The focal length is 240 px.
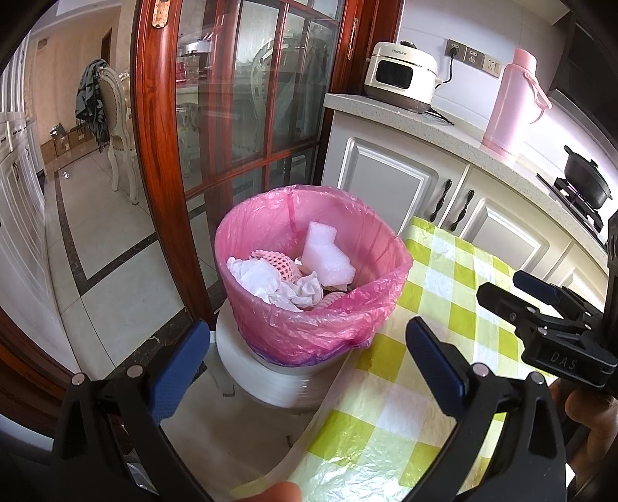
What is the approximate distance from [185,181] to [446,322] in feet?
1.896

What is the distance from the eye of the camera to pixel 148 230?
3.934 ft

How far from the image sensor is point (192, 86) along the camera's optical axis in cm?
34.6

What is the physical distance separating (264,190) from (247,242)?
43.5cm

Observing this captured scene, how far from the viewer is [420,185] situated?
1.783 feet

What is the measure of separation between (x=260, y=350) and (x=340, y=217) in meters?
0.236

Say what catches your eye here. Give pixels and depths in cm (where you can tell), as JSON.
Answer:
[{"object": "white round stool", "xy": [267, 379], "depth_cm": 35.1}, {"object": "red wooden glass door", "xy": [240, 116]}]

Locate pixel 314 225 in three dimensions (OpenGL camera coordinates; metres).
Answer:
(0.010, 0.044, -0.374)

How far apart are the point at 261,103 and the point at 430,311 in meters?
0.615

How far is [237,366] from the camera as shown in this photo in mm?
360

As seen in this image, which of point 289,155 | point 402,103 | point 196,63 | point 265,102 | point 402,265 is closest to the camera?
point 402,265

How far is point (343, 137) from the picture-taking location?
1.935ft

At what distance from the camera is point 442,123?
616mm

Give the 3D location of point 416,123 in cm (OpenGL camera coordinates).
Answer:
(24.8, 29.8, -44.4)

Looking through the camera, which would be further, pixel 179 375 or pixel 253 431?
pixel 253 431

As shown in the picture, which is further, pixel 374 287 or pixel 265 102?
pixel 265 102

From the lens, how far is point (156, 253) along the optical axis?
1.087 m

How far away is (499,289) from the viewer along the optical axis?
0.129 m
